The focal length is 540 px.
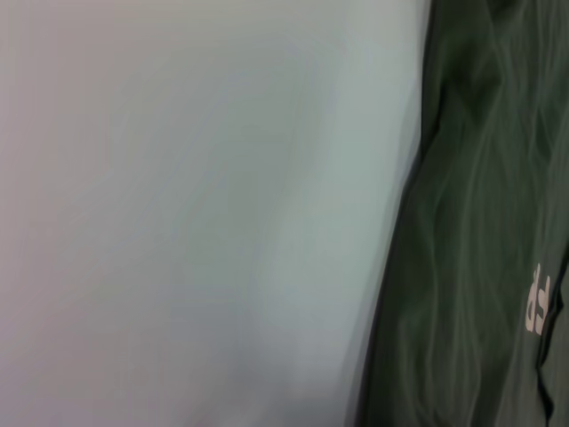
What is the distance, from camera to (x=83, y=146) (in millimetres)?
106

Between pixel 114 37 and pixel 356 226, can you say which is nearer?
pixel 114 37

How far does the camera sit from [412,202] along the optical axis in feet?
0.720

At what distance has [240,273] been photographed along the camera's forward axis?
14.1cm

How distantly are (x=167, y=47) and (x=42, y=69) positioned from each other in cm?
3.2

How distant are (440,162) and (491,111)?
3.8cm

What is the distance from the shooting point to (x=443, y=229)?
0.735 ft

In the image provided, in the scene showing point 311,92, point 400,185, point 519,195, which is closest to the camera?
point 311,92

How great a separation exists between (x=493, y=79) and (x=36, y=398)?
0.717ft

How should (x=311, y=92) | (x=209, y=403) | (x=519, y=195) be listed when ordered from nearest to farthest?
(x=209, y=403) → (x=311, y=92) → (x=519, y=195)

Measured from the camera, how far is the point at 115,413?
0.365 feet

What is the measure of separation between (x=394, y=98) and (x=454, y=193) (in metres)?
0.049

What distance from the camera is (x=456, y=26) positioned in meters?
0.241

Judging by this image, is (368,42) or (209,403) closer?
(209,403)

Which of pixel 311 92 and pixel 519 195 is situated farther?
pixel 519 195

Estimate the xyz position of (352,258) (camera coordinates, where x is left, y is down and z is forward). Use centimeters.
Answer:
(-2.5, 1.4, 18.7)

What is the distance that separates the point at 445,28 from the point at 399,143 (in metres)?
0.064

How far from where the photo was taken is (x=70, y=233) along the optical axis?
0.104m

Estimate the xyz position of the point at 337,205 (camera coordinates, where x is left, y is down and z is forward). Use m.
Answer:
(-0.019, -0.004, 0.179)

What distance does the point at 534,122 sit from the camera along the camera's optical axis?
36.5cm

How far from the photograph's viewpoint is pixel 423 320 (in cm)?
20.8

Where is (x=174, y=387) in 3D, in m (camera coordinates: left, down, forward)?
(0.024, 0.039, 0.124)
